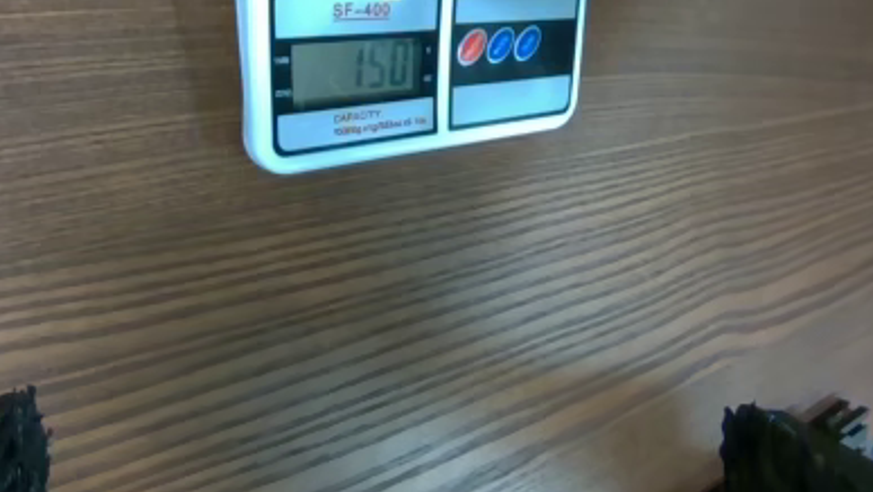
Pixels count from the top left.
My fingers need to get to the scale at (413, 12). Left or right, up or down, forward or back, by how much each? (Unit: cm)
right: 0, up: 1, forward: 18
